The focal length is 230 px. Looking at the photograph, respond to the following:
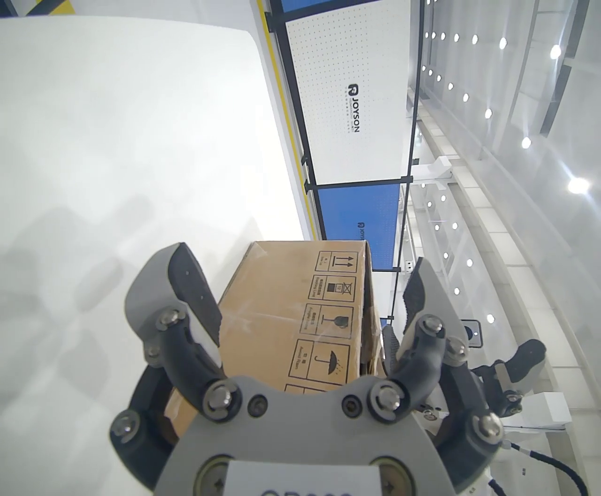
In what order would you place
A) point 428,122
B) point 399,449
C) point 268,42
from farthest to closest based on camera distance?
point 428,122, point 268,42, point 399,449

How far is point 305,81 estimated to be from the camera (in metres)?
1.88

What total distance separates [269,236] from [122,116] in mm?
253

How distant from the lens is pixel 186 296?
8.9cm

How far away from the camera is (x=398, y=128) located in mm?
1990

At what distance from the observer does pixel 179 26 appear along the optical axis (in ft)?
0.64

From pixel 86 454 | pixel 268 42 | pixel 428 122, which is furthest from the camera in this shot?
pixel 428 122

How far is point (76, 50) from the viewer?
12.1 centimetres

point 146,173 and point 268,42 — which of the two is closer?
point 146,173

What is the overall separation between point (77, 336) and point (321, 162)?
2439 millimetres

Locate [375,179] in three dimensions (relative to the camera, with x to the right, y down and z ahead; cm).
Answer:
(73.3, -72.3, 235.5)

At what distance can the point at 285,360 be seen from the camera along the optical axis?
7.60 inches

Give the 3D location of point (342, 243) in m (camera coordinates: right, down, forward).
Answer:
(0.046, -0.006, 0.283)

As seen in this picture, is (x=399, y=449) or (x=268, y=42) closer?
(x=399, y=449)

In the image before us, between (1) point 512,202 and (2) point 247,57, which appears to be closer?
(2) point 247,57

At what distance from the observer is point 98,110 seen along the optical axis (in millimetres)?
138

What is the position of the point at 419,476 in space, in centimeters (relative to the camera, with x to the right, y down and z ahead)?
(2.5, 5.1, 4.6)

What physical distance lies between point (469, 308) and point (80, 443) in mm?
6908

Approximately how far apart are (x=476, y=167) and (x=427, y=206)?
69.10 inches

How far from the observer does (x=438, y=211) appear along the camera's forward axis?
687.8 centimetres

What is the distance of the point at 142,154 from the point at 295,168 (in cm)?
216.0

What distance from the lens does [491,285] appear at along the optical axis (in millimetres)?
4862

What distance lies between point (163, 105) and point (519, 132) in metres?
6.47
